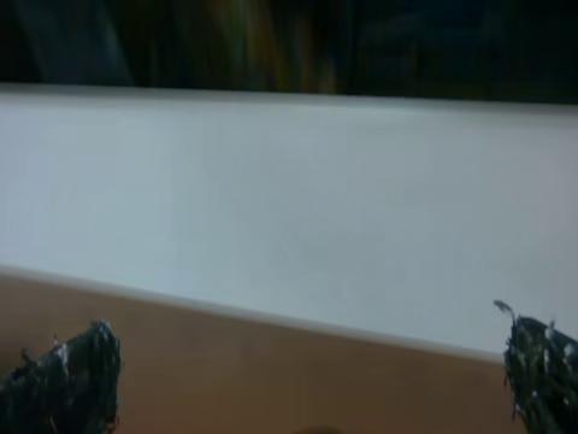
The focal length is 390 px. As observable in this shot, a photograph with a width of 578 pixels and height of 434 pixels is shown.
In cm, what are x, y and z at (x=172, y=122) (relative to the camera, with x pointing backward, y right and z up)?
(-67.9, -19.9, 16.3)

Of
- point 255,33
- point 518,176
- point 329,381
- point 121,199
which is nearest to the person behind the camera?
point 329,381

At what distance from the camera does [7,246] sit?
82.9cm

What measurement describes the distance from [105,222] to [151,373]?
0.356 metres

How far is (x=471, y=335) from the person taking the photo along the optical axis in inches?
23.36

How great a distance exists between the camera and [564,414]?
0.221 ft

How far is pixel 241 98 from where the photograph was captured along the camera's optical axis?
25.57 inches

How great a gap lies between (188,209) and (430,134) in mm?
420

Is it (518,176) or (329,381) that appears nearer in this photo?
(329,381)

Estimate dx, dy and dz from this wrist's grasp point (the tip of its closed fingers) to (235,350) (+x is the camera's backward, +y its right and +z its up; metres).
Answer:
(-0.469, -0.080, -0.156)

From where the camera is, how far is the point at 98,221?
0.754 meters

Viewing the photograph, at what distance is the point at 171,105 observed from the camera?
0.675 m

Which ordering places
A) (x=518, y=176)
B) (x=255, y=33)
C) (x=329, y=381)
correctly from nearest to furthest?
(x=329, y=381)
(x=518, y=176)
(x=255, y=33)

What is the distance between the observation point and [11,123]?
2.551 feet

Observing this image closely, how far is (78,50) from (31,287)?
1.481 ft

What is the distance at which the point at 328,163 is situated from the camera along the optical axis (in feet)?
2.016

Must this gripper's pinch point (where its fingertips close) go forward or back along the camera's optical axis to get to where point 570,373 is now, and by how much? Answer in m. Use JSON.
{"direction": "back", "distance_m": 0.026}

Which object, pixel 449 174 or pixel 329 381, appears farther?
pixel 449 174

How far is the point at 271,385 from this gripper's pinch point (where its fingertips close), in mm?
432

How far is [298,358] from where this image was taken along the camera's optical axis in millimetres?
550

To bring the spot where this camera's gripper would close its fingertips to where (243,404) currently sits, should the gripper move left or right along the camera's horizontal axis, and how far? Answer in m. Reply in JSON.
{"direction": "left", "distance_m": 0.055}

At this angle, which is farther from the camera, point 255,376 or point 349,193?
point 349,193

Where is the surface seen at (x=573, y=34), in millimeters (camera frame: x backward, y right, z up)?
(-526, 401, 257)

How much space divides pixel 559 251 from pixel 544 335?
0.572 m

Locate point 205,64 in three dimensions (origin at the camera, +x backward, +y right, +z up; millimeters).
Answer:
(-681, -144, 264)

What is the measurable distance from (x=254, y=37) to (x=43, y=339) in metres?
0.560

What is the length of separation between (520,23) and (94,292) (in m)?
0.827
